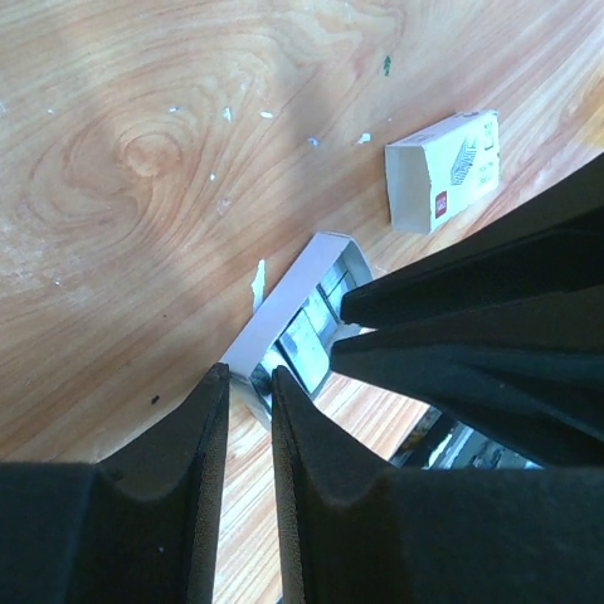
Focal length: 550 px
Q1. Hey, is the tiny white box at pixel <442, 164> within 5.7 cm of your fingertips right now?
A1. No.

